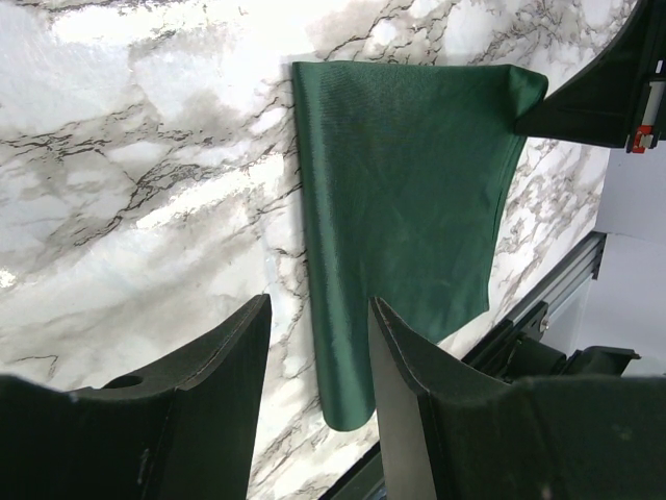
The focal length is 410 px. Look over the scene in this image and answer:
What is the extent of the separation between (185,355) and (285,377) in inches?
7.78

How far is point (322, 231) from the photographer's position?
0.247 metres

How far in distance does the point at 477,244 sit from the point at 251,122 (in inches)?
10.29

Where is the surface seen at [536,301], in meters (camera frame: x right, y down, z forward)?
(0.285, 0.066, 0.576)

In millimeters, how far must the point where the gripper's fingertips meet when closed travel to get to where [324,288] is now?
113

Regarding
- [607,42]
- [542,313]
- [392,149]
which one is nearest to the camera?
[392,149]

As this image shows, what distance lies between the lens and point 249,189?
0.704ft

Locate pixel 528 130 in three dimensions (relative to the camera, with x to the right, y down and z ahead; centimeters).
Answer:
(15.9, -10.2, 33.3)

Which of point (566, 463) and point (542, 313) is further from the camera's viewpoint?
point (542, 313)

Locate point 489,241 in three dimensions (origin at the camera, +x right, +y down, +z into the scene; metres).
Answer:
(0.153, -0.014, 0.404)

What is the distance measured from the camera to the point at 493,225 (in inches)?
15.66

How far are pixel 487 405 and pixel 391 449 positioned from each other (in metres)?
0.051

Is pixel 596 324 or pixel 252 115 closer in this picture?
pixel 252 115

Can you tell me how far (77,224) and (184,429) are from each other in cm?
13.8

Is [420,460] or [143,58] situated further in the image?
[143,58]

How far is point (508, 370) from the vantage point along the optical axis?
538 millimetres

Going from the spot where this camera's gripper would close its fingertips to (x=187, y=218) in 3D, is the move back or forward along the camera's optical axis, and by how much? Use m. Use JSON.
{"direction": "forward", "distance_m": 0.048}

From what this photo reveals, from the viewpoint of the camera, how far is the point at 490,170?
0.357 metres

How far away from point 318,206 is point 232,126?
68 mm

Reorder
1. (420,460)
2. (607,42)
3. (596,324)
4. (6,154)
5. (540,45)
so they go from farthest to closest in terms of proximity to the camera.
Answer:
1. (596,324)
2. (607,42)
3. (540,45)
4. (6,154)
5. (420,460)

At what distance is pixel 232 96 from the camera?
0.193 m

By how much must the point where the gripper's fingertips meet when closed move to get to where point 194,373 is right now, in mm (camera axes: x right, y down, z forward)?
(-21, 4, -70)

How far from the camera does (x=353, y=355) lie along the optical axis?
0.298 meters

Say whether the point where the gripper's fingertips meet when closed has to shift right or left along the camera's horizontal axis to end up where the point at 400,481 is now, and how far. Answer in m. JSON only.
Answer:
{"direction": "right", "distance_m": 0.018}

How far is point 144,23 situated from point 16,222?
0.300 feet

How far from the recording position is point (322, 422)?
0.324m

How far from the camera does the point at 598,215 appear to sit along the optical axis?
0.669m
